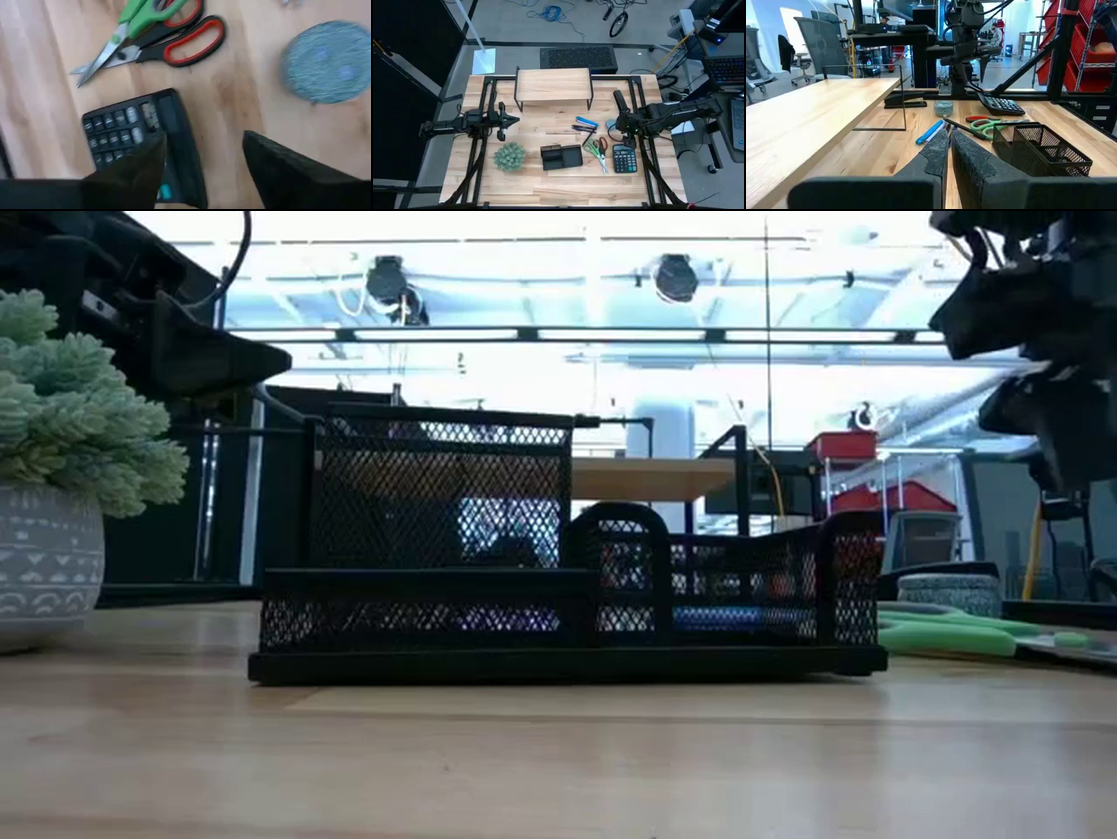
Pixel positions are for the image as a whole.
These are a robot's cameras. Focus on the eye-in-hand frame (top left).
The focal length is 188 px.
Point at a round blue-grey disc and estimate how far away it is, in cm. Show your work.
Position in the image: (327, 61)
Edges: (325, 22), (325, 103)
Size in the image = 103 - 22 = 81 px
Real size ≈ 6.0 cm
Depth = focal length * real size / size in the image = 188 * 6.0 / 81 = 13.9 cm
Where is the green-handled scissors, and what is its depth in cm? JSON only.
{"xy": [145, 16], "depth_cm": 18.8}
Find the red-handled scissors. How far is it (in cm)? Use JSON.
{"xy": [191, 43], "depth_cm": 19.6}
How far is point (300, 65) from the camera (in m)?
0.14
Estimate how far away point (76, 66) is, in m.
0.23
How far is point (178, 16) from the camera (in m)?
0.19
